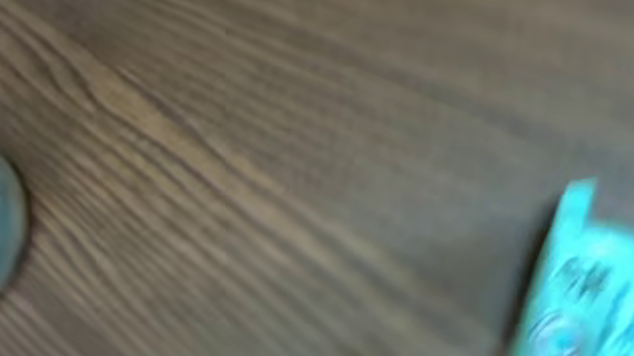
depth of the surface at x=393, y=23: 22.2 centimetres
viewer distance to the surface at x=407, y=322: 19.4 centimetres
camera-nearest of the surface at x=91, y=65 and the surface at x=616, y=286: the surface at x=616, y=286
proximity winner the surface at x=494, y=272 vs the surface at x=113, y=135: the surface at x=494, y=272
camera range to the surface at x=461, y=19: 21.7 centimetres
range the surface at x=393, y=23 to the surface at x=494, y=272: 9.0 centimetres
